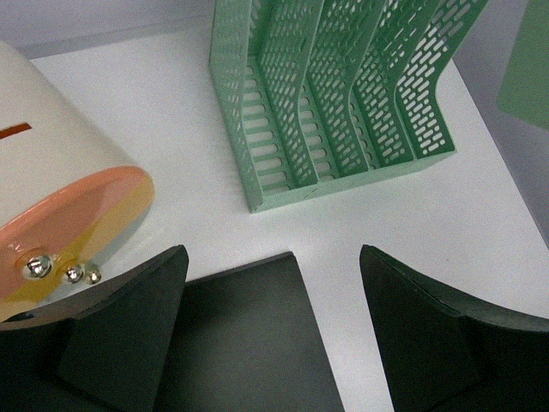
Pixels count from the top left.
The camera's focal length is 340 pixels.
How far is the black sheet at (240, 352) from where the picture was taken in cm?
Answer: Approx. 45.8 cm.
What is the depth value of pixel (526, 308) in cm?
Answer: Approx. 59.1 cm.
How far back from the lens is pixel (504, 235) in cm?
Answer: Approx. 61.6 cm.
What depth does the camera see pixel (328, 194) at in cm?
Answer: Approx. 54.0 cm.
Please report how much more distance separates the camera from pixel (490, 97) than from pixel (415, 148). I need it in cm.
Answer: Approx. 9.8 cm.
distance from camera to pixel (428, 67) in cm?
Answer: Approx. 53.1 cm.
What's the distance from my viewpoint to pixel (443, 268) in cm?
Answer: Approx. 57.0 cm.
